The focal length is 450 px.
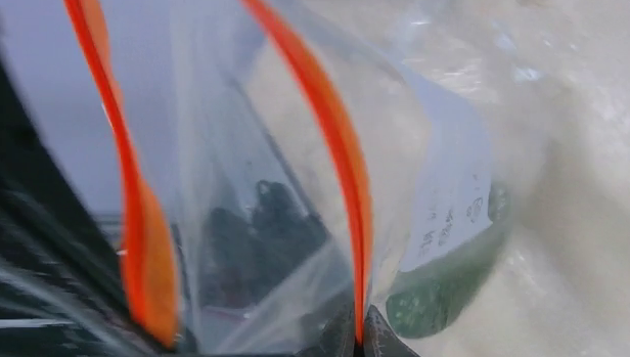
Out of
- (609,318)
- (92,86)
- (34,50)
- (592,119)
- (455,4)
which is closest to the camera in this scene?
(609,318)

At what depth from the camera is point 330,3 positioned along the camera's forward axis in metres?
0.508

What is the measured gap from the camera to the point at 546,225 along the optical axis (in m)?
0.313

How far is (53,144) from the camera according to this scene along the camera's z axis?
621mm

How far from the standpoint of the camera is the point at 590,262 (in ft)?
0.944

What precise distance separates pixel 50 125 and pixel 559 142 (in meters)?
0.589

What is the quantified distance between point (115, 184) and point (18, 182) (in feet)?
2.043

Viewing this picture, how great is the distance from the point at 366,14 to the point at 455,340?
1.084ft

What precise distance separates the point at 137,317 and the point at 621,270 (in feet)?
0.967

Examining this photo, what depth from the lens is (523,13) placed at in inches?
13.46

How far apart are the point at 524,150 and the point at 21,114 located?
315 millimetres

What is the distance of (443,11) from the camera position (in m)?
0.398

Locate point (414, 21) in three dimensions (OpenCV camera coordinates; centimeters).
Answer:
(9.5, -14.8, 41.9)

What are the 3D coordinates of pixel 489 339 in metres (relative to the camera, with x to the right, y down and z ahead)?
(0.141, 0.130, 0.339)

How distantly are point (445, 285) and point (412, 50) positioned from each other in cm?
21.8

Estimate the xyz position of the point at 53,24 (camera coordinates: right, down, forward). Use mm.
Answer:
(-279, -165, 518)

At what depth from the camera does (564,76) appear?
0.313 meters

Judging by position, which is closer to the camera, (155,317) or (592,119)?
(155,317)

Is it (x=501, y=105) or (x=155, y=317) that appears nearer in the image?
(x=155, y=317)

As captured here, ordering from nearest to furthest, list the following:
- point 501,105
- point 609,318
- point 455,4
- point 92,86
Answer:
point 609,318, point 501,105, point 455,4, point 92,86

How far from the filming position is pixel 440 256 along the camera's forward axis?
35.8 cm

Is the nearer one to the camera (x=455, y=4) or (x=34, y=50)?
(x=455, y=4)

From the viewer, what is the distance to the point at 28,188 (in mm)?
124
